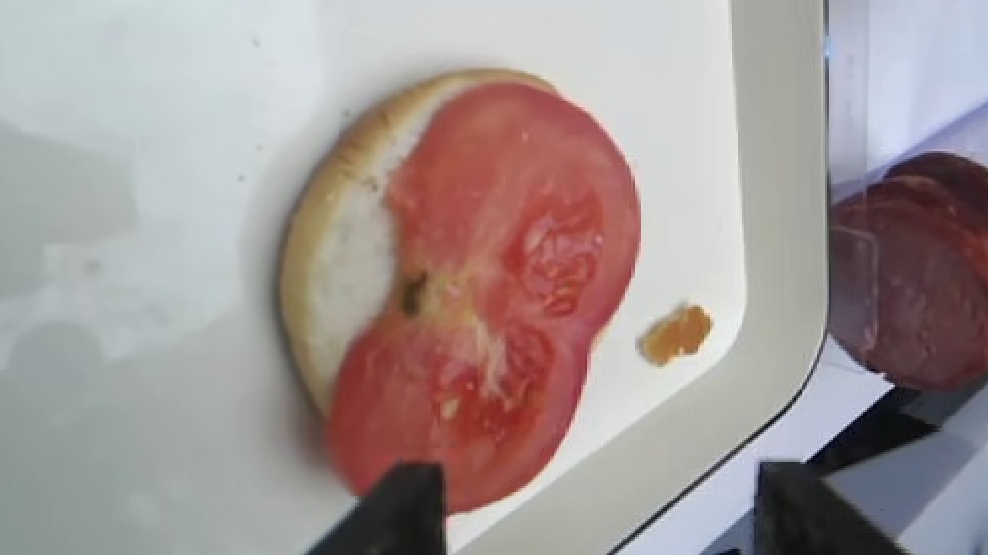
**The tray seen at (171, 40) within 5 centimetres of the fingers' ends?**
No

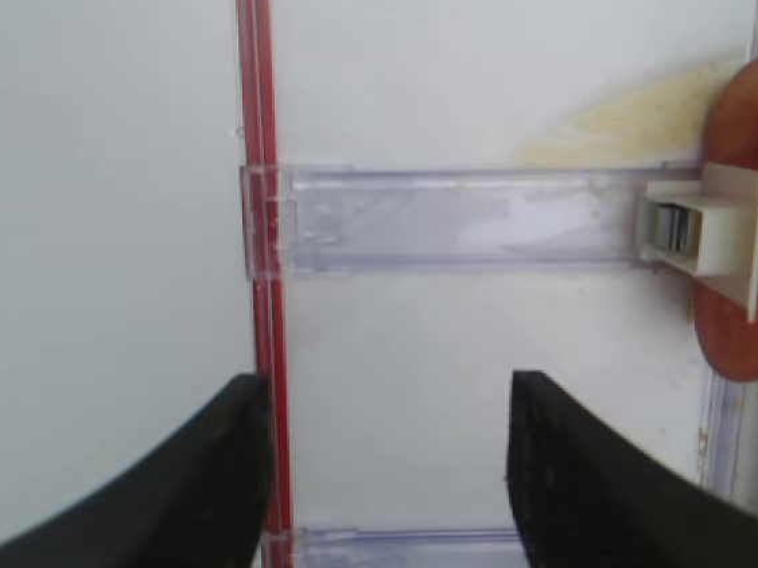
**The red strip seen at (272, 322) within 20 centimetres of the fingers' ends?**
Yes

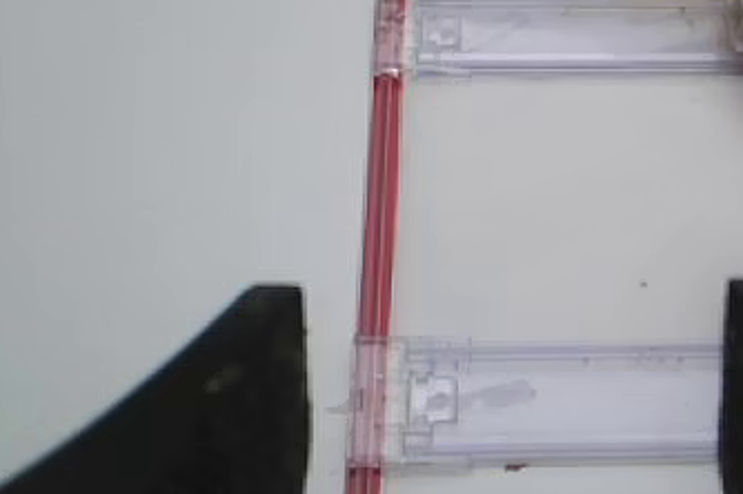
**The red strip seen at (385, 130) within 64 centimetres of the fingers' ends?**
Yes

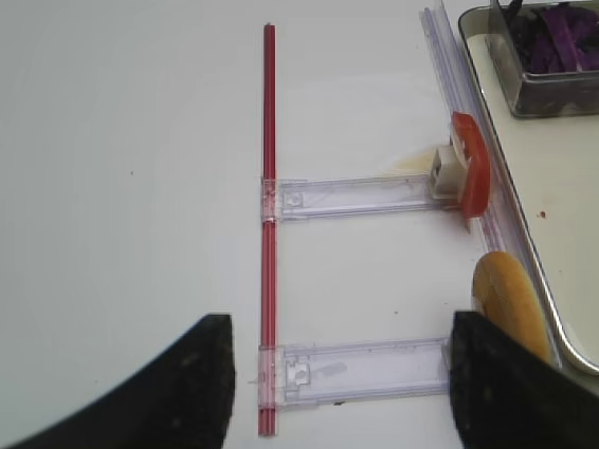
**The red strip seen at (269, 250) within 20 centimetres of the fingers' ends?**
No

